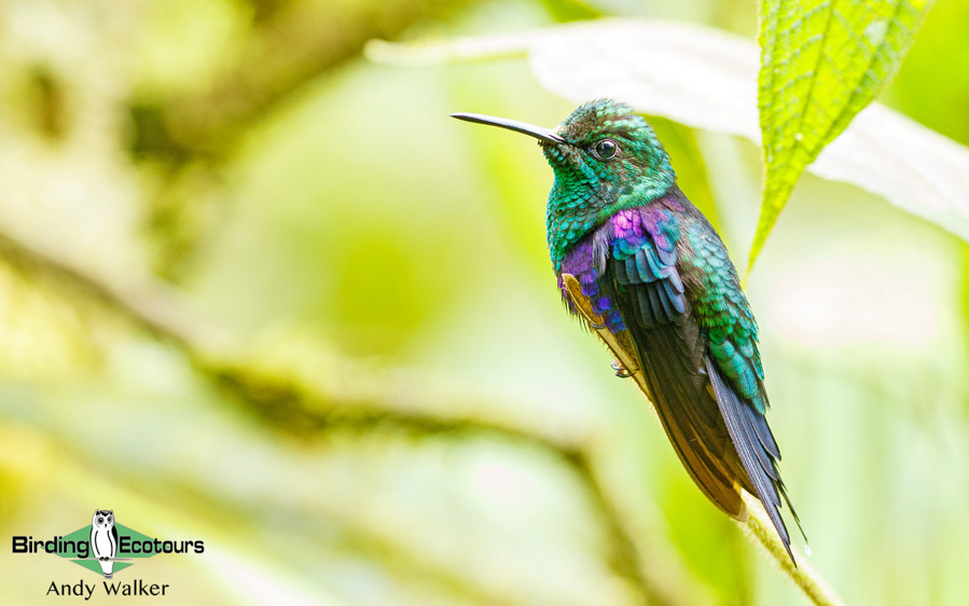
Along the camera's viewing axis, the hummingbird at pixel x=659, y=297 is 19.0 cm out.
